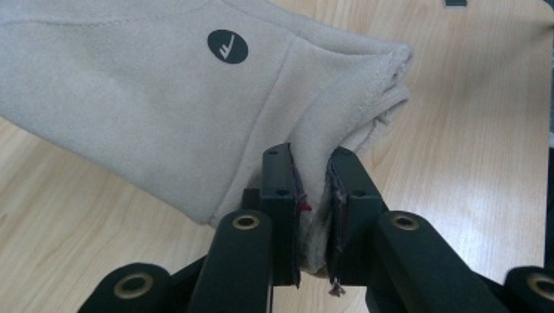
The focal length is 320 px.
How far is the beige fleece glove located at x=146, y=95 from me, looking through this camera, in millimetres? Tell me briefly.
About 128 millimeters.
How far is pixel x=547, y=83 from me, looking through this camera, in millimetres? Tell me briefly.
About 286 millimeters.
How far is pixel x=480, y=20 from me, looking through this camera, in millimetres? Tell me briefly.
About 327 millimeters.
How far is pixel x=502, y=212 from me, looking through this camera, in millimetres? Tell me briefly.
About 239 millimeters.
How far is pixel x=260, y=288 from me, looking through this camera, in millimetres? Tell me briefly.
About 53 millimeters.
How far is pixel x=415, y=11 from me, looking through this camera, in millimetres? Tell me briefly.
About 342 millimeters.
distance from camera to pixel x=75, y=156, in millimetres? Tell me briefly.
298 millimeters or so.
